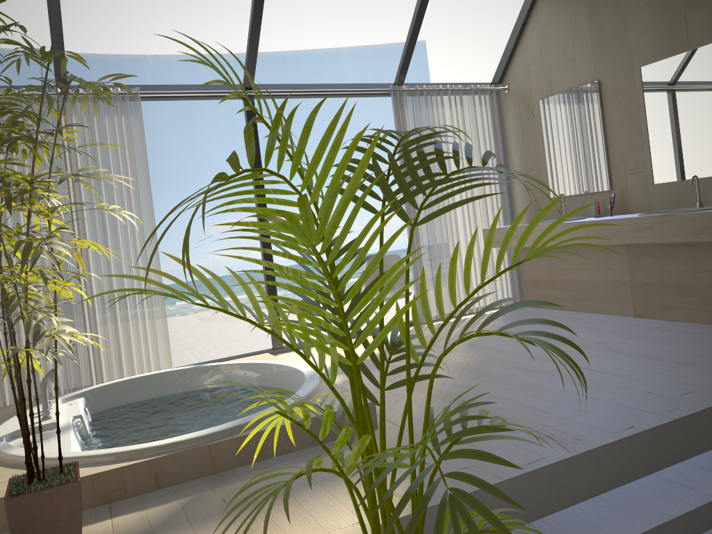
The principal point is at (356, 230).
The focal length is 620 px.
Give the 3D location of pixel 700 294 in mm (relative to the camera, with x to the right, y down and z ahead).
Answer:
(2316, 433, 4138)

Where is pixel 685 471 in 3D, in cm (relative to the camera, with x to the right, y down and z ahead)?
(128, 94, 239)

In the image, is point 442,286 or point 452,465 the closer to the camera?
point 452,465

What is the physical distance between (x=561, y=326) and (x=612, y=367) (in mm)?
2574

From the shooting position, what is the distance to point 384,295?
3.42ft

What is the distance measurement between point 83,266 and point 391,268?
5.58ft

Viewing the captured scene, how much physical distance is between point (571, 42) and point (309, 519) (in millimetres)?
4406

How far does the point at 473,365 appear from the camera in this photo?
3.77 m

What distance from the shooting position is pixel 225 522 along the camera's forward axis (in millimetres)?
2048

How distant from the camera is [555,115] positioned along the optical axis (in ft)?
17.4

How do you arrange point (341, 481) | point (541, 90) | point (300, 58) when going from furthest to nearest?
point (300, 58)
point (541, 90)
point (341, 481)

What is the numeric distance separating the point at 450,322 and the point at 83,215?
3.07 meters

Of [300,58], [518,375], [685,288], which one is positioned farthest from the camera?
[300,58]

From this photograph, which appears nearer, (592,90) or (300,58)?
(592,90)

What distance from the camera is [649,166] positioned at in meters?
4.54

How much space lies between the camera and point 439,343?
4527 mm

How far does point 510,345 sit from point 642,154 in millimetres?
1770

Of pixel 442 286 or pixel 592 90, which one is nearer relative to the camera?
pixel 592 90

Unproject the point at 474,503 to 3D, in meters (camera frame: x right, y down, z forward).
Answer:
(0.17, 0.38, 0.86)

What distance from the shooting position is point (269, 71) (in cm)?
1538

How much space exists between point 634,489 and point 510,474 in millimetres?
529

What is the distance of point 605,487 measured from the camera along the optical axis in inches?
90.7

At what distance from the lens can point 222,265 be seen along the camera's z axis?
14.9 meters
